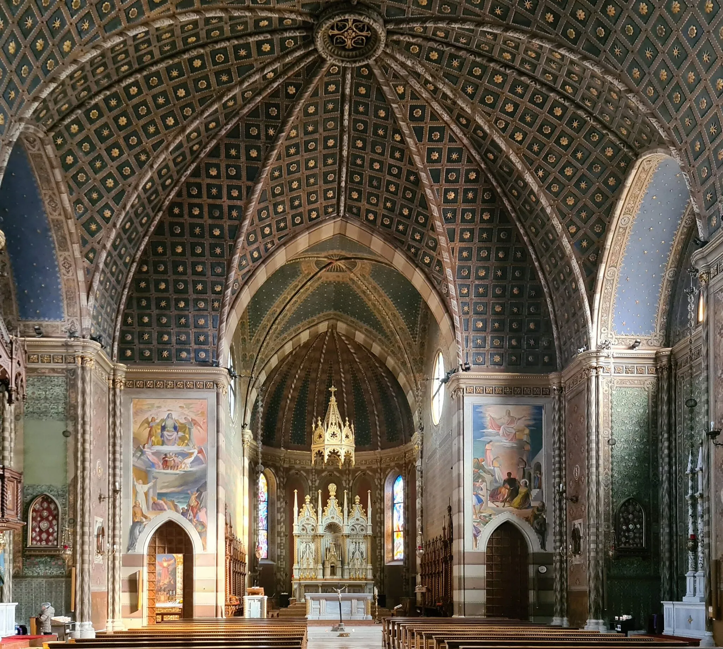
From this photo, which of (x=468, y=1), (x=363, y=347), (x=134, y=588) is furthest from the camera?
(x=363, y=347)

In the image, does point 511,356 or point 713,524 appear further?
point 511,356

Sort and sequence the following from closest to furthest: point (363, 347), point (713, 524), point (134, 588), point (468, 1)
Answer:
point (713, 524), point (468, 1), point (134, 588), point (363, 347)

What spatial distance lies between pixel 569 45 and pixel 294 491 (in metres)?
28.8

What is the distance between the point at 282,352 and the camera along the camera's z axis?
41.7 metres

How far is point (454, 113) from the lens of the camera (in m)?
26.9

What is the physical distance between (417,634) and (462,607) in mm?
8821

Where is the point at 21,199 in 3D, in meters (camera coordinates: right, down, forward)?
(-7.95, -2.91, 23.52)

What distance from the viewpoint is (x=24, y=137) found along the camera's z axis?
22.0 metres

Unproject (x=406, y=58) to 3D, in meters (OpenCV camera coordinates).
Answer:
(1.12, -6.65, 25.20)

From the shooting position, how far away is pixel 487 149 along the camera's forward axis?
90.0ft

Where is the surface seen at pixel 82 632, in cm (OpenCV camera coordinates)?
(-650, 718, 2345)

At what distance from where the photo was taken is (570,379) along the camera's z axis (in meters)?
28.7

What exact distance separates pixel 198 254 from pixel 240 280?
5.41 feet

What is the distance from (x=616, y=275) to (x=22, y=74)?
15518 millimetres

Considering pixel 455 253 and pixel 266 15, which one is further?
pixel 455 253

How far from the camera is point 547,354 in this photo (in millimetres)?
30484

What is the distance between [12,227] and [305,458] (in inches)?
1011

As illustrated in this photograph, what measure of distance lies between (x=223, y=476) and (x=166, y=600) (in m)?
8.37

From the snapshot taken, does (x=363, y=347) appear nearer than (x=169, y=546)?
No

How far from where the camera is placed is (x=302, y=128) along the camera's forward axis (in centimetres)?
2767

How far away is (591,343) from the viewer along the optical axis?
87.4 ft

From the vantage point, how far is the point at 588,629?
82.4 ft
